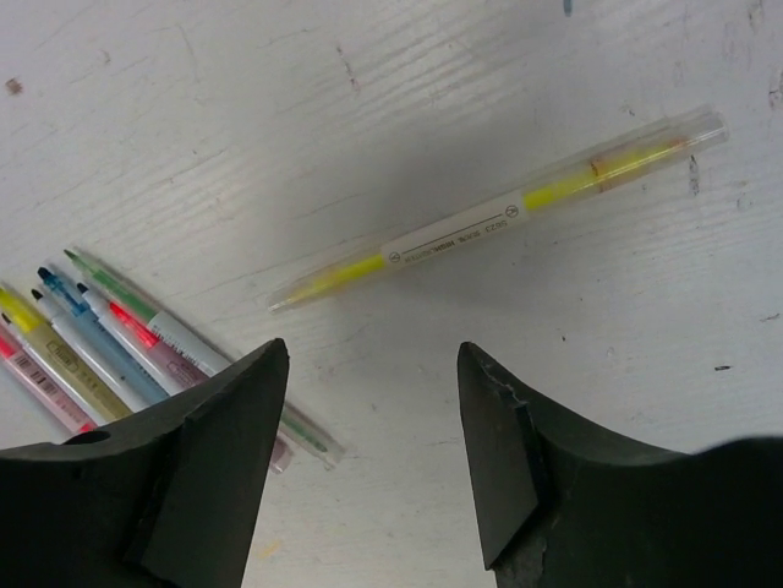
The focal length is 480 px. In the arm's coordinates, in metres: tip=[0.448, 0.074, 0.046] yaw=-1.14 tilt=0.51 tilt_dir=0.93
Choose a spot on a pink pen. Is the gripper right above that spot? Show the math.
Pink pen: pixel (26, 370)
Where the gripper would land: (397, 309)
Gap right in the image ≈ -0.188 m
Gap up in the image ≈ -0.055 m
Image right, in the arm's axes = (cos(yaw), sin(yaw)) = (cos(-1.14), sin(-1.14)) = (0.418, -0.909)
Image up, in the arm's axes = (-sin(yaw), cos(yaw)) = (0.909, 0.418)
Move = gap right × image right + gap up × image up = -0.188 × (0.418, -0.909) + (-0.055) × (0.909, 0.418) = (-0.129, 0.148) m
New position = tip + move = (0.448, 0.074) + (-0.129, 0.148) = (0.319, 0.222) m
Distance to move = √((-0.129)² + 0.148²) = 0.196 m
Lined up (within 0.02 m)? 0.196 ≥ 0.02, so no
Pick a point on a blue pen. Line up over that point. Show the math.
Blue pen: pixel (140, 380)
Where the gripper would land: (397, 309)
Gap right in the image ≈ -0.117 m
Gap up in the image ≈ -0.047 m
Image right, in the arm's axes = (cos(yaw), sin(yaw)) = (cos(-1.14), sin(-1.14)) = (0.418, -0.909)
Image up, in the arm's axes = (-sin(yaw), cos(yaw)) = (0.909, 0.418)
Move = gap right × image right + gap up × image up = -0.117 × (0.418, -0.909) + (-0.047) × (0.909, 0.418) = (-0.092, 0.087) m
New position = tip + move = (0.448, 0.074) + (-0.092, 0.087) = (0.356, 0.161) m
Distance to move = √((-0.092)² + 0.087²) = 0.127 m
Lined up before the move (within 0.02 m)? 0.127 ≥ 0.02, so no
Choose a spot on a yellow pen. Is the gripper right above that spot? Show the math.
Yellow pen: pixel (618, 162)
Where the gripper would land: (397, 309)
Gap right in the image ≈ 0.066 m
Gap up in the image ≈ 0.057 m
Image right, in the arm's axes = (cos(yaw), sin(yaw)) = (cos(-1.14), sin(-1.14)) = (0.418, -0.909)
Image up, in the arm's axes = (-sin(yaw), cos(yaw)) = (0.909, 0.418)
Move = gap right × image right + gap up × image up = 0.066 × (0.418, -0.909) + 0.057 × (0.909, 0.418) = (0.079, -0.036) m
New position = tip + move = (0.448, 0.074) + (0.079, -0.036) = (0.527, 0.038) m
Distance to move = √(0.079² + (-0.036)²) = 0.087 m
Lined up (within 0.02 m)? 0.087 ≥ 0.02, so no
